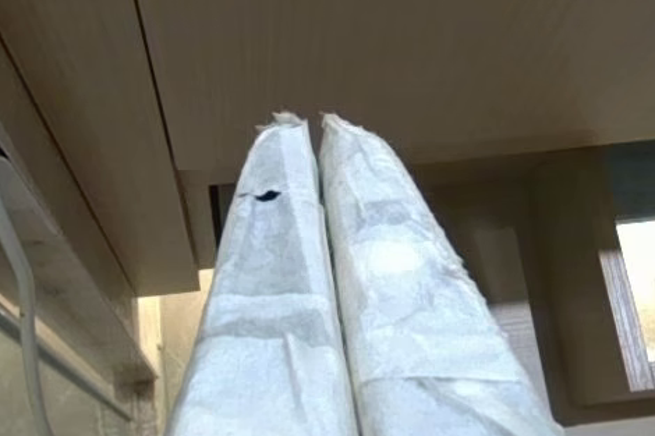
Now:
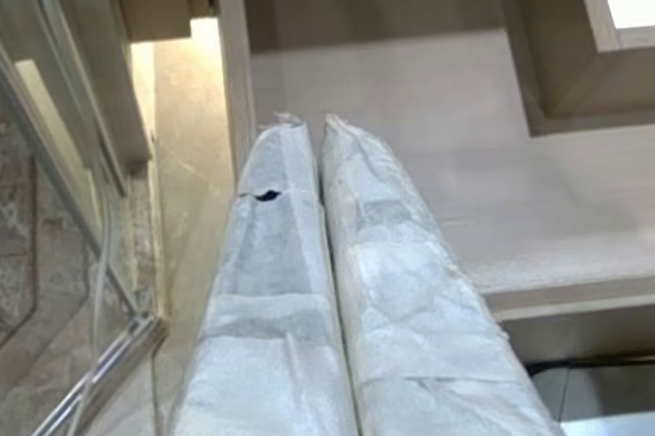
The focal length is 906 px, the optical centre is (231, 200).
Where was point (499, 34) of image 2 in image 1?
[522, 309]
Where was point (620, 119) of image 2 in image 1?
[650, 408]
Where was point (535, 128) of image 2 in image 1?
[561, 418]
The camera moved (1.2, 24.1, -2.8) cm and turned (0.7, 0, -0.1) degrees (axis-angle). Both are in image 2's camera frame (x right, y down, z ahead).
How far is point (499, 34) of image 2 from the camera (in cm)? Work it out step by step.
Match in image 1: (522, 309)
Lens distortion: small
Without the rotation = (522, 309) rotated by (-0.7, 0, 0.1) degrees = (522, 321)
Disparity in y = 321 − 34 = 287 px
Pixels from centre = 321 − 200 = 121 px
Depth = (focal length × move down − pixels from centre × move ahead) / disparity = (906 × 24.1 − 121 × (-2.8)) / 287 = (21834.6 − (-338.8)) / 287 = 22173.4 / 287 = 77.3 cm
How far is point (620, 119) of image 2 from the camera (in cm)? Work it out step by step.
Match in image 1: (650, 408)
Lens distortion: small
Without the rotation = (650, 408) rotated by (-0.7, 0, 0.1) degrees = (651, 420)
Disparity in y = 420 − 119 = 301 px
Pixels from centre = 420 − 200 = 220 px
Depth = (focal length × move down − pixels from centre × move ahead) / disparity = (906 × 24.1 − 220 × (-2.8)) / 301 = (21834.6 − (-616)) / 301 = 22450.6 / 301 = 74.6 cm
